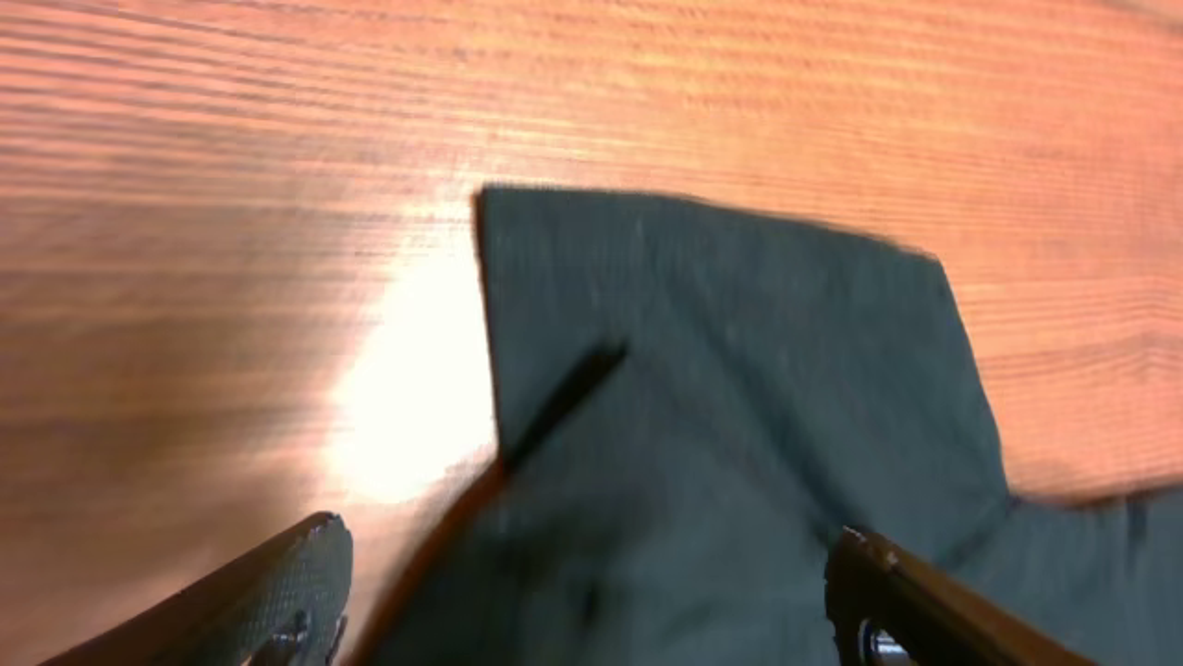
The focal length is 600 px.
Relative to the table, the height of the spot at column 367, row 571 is zero centimetres.
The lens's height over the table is fifteen centimetres.
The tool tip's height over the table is six centimetres.
